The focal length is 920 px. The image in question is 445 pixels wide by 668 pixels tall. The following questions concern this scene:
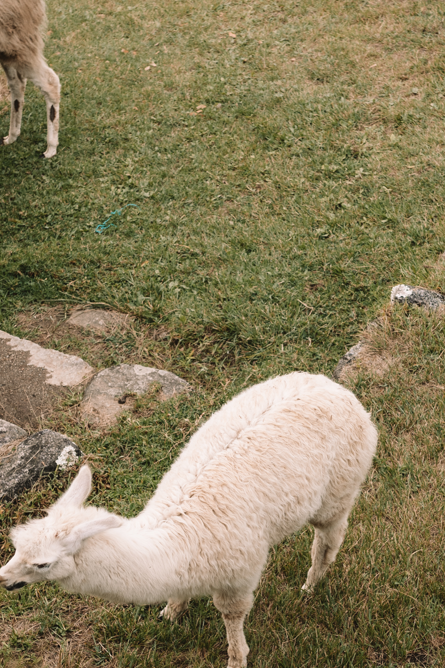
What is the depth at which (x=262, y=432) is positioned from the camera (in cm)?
420

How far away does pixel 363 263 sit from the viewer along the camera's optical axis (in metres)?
7.04

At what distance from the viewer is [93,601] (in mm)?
4625

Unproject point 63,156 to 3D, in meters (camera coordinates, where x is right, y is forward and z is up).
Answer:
(-1.53, 8.65, 1.70)

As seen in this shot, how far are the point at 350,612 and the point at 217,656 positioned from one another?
0.68 meters

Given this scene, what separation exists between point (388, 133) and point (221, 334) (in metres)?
3.23

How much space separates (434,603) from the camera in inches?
181

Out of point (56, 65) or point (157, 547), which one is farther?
point (56, 65)

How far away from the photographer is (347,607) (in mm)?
4604

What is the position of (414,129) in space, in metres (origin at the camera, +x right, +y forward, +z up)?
(1.82, 8.62, 1.95)

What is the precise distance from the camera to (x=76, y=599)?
4613 millimetres

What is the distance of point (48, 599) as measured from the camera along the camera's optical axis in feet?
15.0

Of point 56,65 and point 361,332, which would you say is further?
point 56,65

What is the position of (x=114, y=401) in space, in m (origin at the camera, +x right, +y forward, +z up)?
(-0.69, 5.85, -0.42)

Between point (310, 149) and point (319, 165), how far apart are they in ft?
1.03

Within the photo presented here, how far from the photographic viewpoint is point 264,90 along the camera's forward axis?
30.6ft

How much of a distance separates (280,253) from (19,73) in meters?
3.31

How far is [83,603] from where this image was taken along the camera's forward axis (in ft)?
15.1

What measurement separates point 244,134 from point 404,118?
1.55 metres

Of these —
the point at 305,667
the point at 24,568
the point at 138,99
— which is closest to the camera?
the point at 24,568

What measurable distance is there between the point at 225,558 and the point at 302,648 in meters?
0.78

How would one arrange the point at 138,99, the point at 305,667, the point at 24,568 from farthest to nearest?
the point at 138,99 > the point at 305,667 > the point at 24,568
